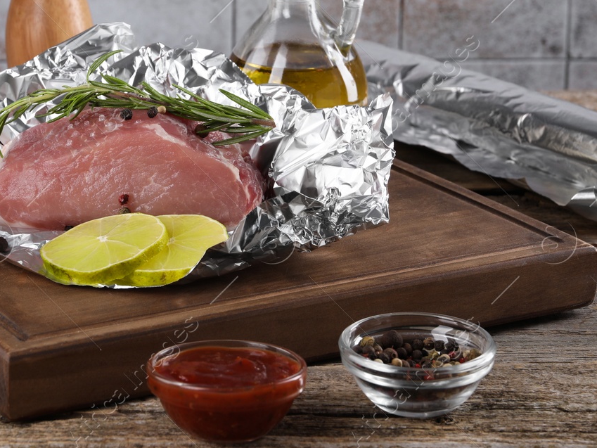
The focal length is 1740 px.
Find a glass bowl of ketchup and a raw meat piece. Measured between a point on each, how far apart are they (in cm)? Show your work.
Glass bowl of ketchup: pixel (226, 387), depth ≈ 69.6 cm
Raw meat piece: pixel (118, 173), depth ≈ 84.6 cm
Difference in the image plane ≈ 9.1 cm
Depth difference = 84.6 - 69.6 = 15.0 cm
Straight-line distance = √(difference in the image plane² + depth difference²) = √(9.1² + 15.0²) = 17.5 cm
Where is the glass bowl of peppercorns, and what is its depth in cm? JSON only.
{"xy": [416, 361], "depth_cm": 74.0}
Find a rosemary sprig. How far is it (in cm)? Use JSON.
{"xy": [135, 98], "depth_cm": 88.2}
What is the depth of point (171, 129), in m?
0.87
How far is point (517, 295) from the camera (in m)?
0.82
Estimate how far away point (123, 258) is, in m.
0.78
